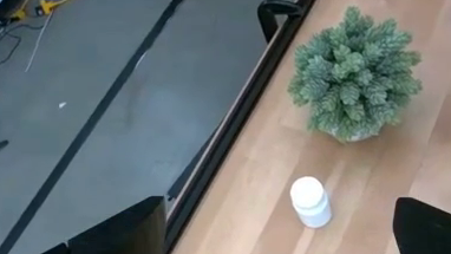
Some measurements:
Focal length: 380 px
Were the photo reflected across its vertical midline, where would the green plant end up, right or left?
left
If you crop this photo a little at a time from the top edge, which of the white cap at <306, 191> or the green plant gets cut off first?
the green plant
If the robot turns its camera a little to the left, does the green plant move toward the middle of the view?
no
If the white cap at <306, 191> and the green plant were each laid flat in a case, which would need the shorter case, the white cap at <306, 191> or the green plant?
the white cap
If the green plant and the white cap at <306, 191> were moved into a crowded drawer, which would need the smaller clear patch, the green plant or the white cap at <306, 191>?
the white cap
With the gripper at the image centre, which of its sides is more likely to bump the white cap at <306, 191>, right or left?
right
